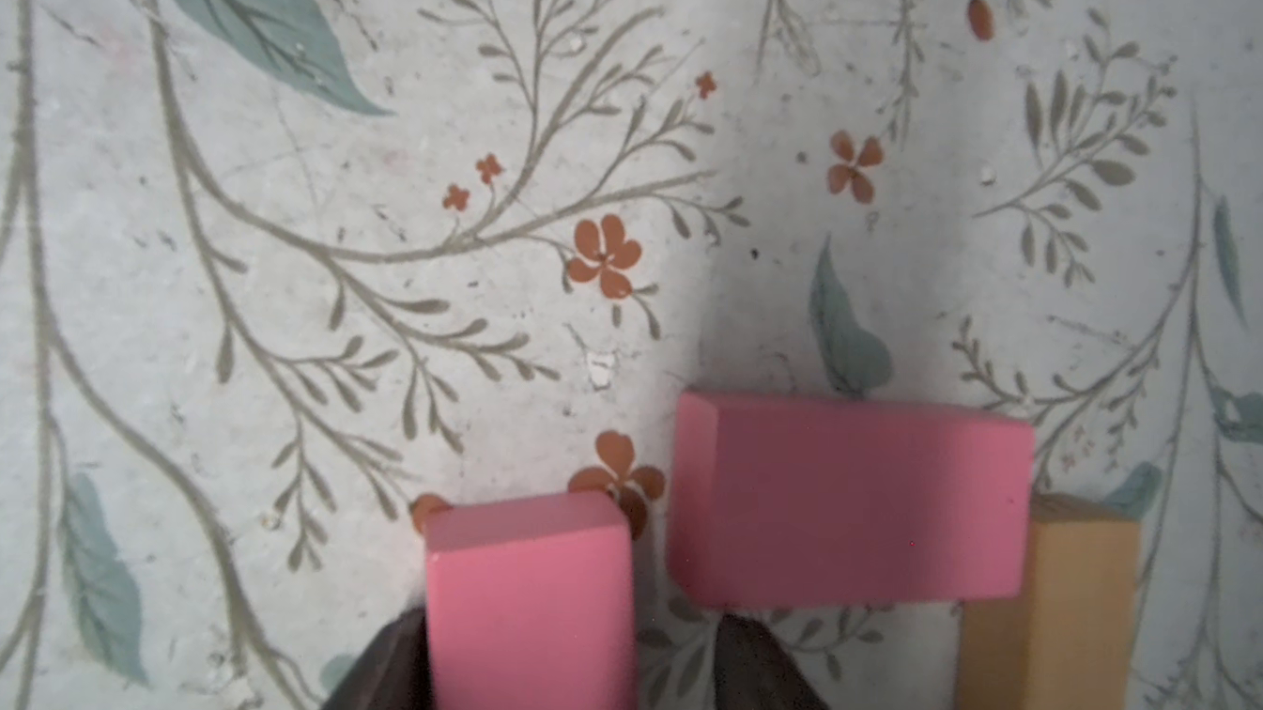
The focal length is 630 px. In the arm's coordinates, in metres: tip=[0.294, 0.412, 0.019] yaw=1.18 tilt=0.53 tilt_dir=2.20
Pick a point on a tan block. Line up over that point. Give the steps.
Tan block: at (1049, 643)
Where the gripper would land: (584, 655)
Offset right in the image ≈ 0.085 m
Offset up in the image ≈ -0.006 m
Image right, in the arm's axes = (cos(yaw), sin(yaw)) = (cos(1.18), sin(1.18)) = (0.381, 0.925)
Image up, in the arm's axes = (-sin(yaw), cos(yaw)) = (-0.925, 0.381)
Move = offset right × image right + offset up × image up = 0.085 × (0.381, 0.925) + (-0.006) × (-0.925, 0.381) = (0.038, 0.076) m
Goal = tip + move = (0.294, 0.412) + (0.038, 0.076) = (0.332, 0.488) m
Length of the move = √(0.038² + 0.076²) = 0.085 m
Lined up already (within 0.02 m)? 0.085 ≥ 0.02, so no
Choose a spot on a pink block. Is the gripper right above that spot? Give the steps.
Pink block: at (529, 565)
Where the gripper would land: (584, 655)
Offset right in the image ≈ -0.010 m
Offset up in the image ≈ 0.017 m
Image right, in the arm's axes = (cos(yaw), sin(yaw)) = (cos(1.18), sin(1.18)) = (0.381, 0.925)
Image up, in the arm's axes = (-sin(yaw), cos(yaw)) = (-0.925, 0.381)
Move = offset right × image right + offset up × image up = -0.010 × (0.381, 0.925) + 0.017 × (-0.925, 0.381) = (-0.020, -0.003) m
Goal = tip + move = (0.294, 0.412) + (-0.020, -0.003) = (0.274, 0.409) m
Length of the move = √((-0.020)² + (-0.003)²) = 0.02022 m
Lined up (within 0.02 m)? 0.02022 ≥ 0.02, so no
